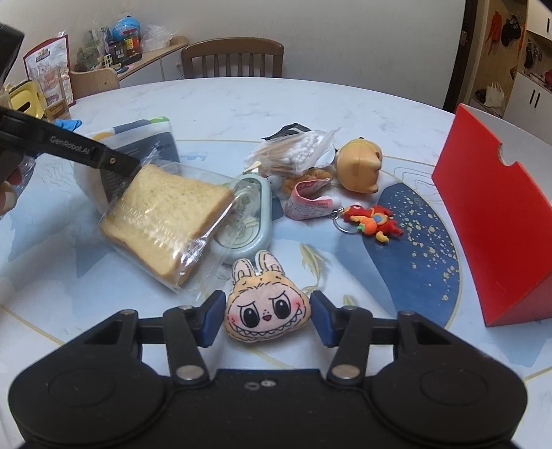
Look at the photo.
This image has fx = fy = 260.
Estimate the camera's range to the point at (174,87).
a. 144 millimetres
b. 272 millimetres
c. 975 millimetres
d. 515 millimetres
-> d
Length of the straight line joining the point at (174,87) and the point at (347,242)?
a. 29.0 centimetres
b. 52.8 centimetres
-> b
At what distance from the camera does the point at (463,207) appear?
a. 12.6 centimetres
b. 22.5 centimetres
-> b
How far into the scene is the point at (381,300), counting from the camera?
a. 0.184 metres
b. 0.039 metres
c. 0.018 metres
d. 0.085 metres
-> a
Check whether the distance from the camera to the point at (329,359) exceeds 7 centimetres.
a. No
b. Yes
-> b
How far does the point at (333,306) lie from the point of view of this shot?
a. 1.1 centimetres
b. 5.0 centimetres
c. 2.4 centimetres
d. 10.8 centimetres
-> d
